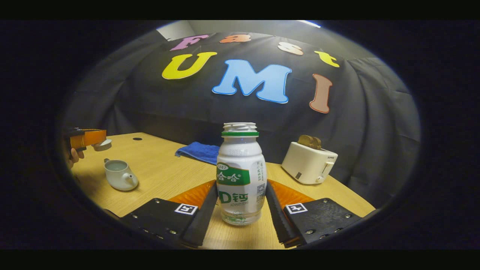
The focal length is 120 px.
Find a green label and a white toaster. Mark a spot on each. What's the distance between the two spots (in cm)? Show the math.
Green label: pixel (232, 176), depth: about 11.6 cm
White toaster: pixel (309, 162), depth: about 35.3 cm
Gap in the image plane: about 24.1 cm
Depth gap = 35.3 - 11.6 = 23.7 cm
Total distance = sqrt(gap in the image plane^2 + depth gap^2) = sqrt(24.1^2 + 23.7^2) = 33.8 cm
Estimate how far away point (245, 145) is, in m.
0.12
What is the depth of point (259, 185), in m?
0.12
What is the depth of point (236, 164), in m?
0.12
